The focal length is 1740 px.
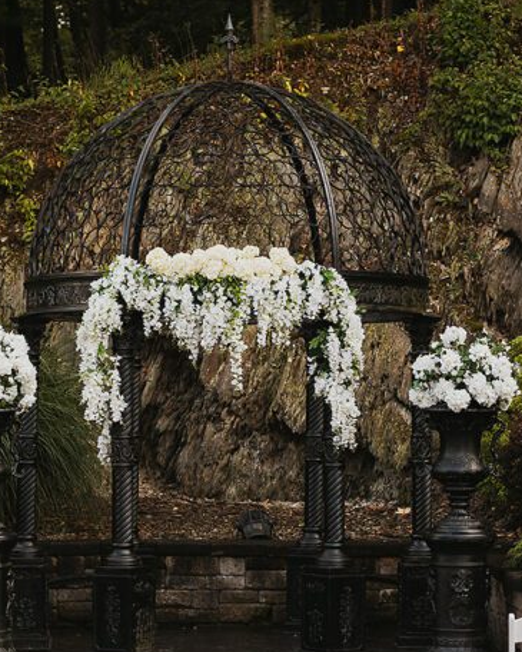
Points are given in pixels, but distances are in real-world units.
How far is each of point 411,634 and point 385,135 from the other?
786 centimetres

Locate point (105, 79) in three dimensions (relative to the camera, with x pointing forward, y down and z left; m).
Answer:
(22.40, -3.16, 2.00)

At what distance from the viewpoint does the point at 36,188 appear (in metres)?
21.0

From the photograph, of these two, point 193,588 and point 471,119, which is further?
point 471,119

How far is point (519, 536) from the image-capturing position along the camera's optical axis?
1382 centimetres

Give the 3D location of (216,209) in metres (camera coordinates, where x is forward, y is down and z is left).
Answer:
(20.05, -1.34, 0.51)

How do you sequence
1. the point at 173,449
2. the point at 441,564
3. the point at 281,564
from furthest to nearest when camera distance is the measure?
1. the point at 173,449
2. the point at 281,564
3. the point at 441,564

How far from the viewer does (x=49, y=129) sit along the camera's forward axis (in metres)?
21.7

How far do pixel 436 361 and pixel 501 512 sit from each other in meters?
2.26

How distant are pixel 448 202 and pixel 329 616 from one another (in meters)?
7.70

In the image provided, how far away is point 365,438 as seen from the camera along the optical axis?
18.5 metres

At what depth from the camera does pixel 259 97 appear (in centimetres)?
1493

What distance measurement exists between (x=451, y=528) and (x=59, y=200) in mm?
4410

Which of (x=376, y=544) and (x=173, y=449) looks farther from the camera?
(x=173, y=449)

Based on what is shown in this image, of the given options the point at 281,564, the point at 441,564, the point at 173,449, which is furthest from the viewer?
the point at 173,449

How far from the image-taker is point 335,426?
44.1 ft

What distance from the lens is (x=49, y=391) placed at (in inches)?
646

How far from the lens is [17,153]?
69.2 ft

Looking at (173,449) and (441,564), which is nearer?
(441,564)

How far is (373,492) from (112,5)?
15.6m

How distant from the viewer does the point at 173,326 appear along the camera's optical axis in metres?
13.3

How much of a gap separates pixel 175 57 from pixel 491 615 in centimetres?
1383

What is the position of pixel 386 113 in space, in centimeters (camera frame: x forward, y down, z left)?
(2063, -250, -148)
